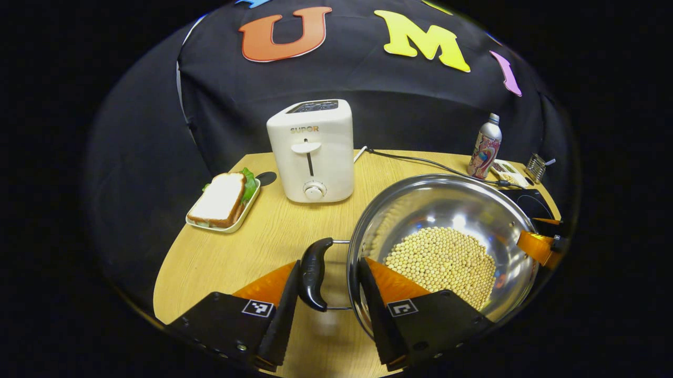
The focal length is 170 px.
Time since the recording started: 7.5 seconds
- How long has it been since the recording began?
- It has been 7.5 seconds since the recording began.
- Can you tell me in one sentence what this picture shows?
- A gripper is reaching toward a metal pan of round, pale yellow beans on a wooden table that also holds a white toaster, a sandwich on a small tray and a bottle, with colorful letters on a dark backdrop behind.
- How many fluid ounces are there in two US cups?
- Two US cups contain 16 US fluid ounces.
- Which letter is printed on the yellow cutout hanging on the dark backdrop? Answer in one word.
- M
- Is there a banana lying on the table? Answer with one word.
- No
- depth from camera for the black handle at (x=314, y=273)
I need it in mm. Answer in JSON.
- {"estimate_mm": 120}
